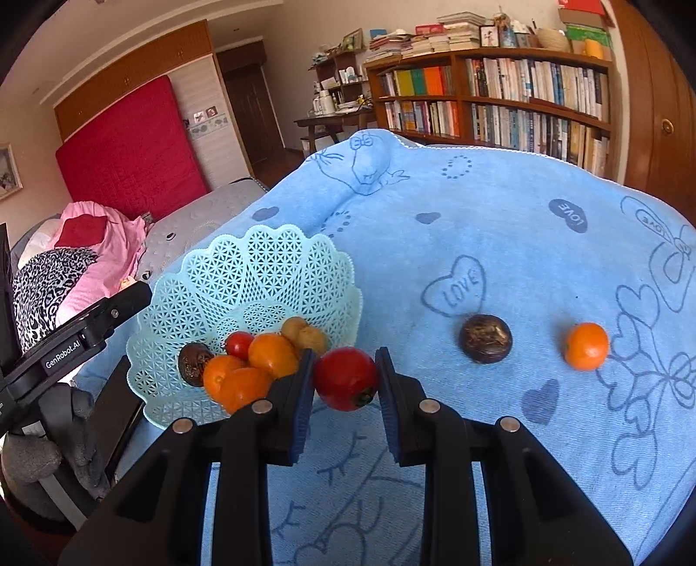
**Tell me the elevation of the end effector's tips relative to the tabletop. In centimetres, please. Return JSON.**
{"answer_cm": 6.8}

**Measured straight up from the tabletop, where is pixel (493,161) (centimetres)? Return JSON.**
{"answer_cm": 1.5}

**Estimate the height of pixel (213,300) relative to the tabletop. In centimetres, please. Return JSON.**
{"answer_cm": 1.8}

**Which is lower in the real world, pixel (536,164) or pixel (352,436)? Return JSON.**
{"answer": "pixel (352,436)"}

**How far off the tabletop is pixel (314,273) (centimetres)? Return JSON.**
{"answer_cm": 2.1}

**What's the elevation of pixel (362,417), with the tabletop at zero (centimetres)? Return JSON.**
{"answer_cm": 0.0}

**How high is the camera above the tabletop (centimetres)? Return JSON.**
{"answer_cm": 18.3}

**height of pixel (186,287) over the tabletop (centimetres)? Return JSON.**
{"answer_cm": 4.2}

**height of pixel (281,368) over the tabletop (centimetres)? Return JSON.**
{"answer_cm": 2.5}

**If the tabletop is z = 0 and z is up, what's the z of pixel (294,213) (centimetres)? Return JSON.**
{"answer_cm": 3.2}

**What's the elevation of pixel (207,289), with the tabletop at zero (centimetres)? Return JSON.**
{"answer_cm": 2.7}

